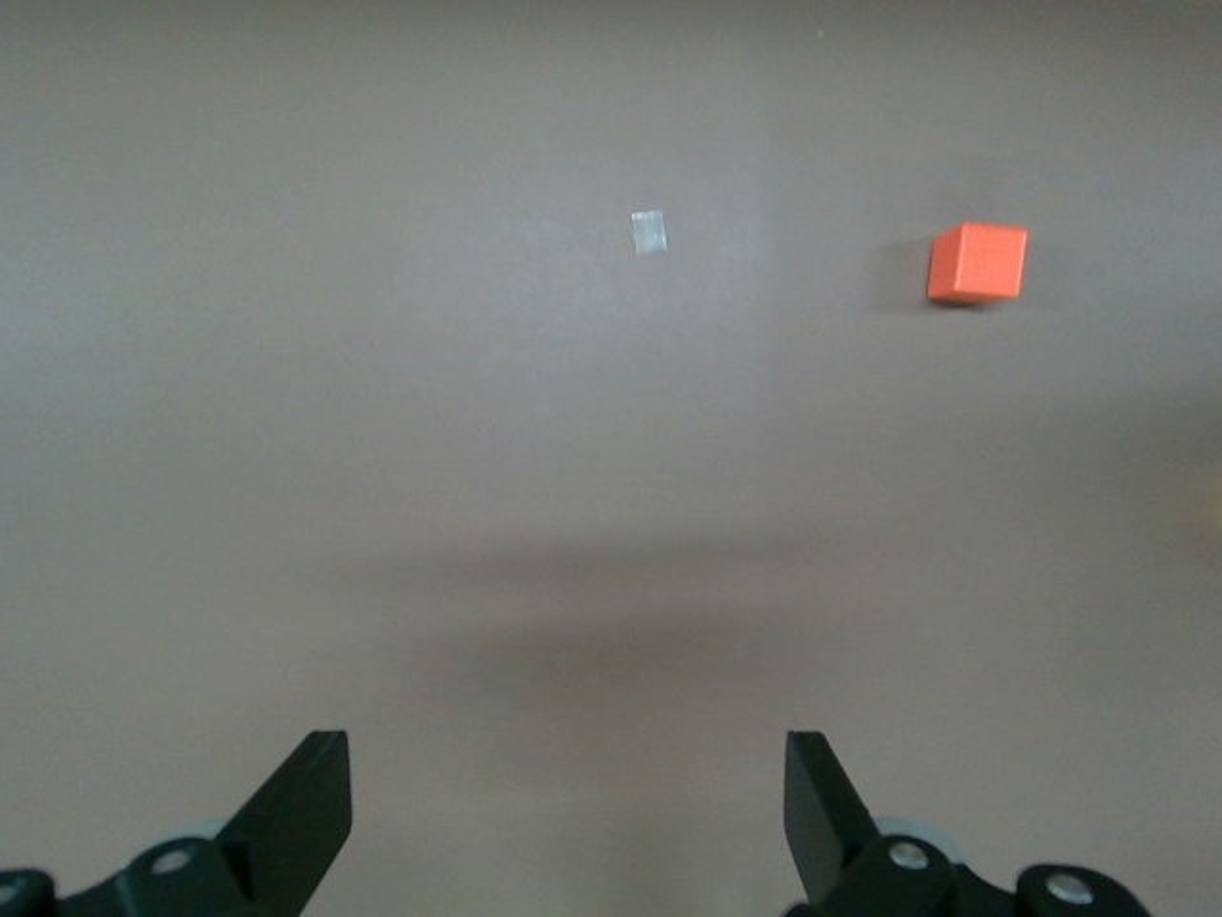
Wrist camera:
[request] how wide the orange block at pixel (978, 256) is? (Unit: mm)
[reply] I'd put it at 62 millimeters.
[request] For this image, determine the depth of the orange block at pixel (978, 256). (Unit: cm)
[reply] Around 53.3 centimeters.
